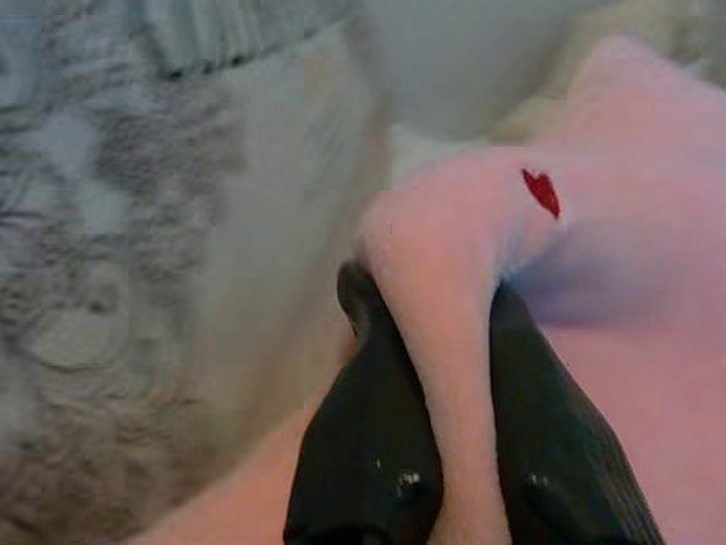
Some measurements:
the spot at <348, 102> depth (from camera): 93.1 centimeters
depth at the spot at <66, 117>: 26.3 centimeters
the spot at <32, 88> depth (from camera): 24.5 centimeters
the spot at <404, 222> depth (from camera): 8.1 centimeters
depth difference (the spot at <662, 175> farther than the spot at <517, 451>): 6.9 centimeters
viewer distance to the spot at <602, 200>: 10.8 centimeters
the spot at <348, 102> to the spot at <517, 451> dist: 92.6 centimeters
